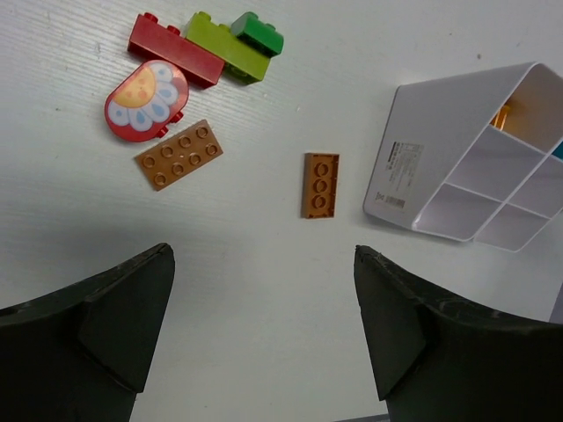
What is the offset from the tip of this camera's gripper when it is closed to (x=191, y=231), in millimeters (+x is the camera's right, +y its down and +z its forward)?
(-68, -2, 153)

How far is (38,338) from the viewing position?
0.214ft

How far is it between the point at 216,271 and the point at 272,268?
2.25 inches

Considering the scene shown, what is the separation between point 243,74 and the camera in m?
0.269

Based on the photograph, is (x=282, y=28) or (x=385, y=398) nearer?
(x=385, y=398)

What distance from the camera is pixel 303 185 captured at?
13.40 inches

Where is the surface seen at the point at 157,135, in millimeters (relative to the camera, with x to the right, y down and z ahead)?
(-86, -58, 252)

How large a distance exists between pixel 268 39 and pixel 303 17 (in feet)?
0.252

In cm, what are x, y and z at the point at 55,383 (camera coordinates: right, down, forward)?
(-4.6, 3.5, 7.1)

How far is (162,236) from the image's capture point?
29.3 cm

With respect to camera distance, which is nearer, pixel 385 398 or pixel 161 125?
pixel 385 398

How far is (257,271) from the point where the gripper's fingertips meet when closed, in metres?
0.195

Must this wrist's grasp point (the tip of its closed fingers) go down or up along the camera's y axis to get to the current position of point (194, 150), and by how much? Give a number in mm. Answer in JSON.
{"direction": "up", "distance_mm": 68}

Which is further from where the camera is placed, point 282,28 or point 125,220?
point 282,28

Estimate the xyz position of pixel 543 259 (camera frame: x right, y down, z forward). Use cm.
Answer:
(44.8, 7.6, 56.9)

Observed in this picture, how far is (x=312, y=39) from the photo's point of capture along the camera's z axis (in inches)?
12.25

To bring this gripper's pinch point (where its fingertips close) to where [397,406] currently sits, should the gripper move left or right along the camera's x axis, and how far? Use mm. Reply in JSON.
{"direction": "right", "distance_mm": 40}

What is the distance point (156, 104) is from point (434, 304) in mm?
221

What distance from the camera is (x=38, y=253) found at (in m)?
0.256

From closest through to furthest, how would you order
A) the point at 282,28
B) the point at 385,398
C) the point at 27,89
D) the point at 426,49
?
the point at 385,398, the point at 27,89, the point at 282,28, the point at 426,49

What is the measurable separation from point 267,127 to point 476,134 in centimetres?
17.2

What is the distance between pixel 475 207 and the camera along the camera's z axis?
359 mm

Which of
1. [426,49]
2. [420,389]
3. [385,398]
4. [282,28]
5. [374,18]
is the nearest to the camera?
[420,389]

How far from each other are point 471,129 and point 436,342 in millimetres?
258

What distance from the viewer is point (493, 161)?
1.144 ft

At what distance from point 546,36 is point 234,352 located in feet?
1.815

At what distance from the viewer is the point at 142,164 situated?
0.265m
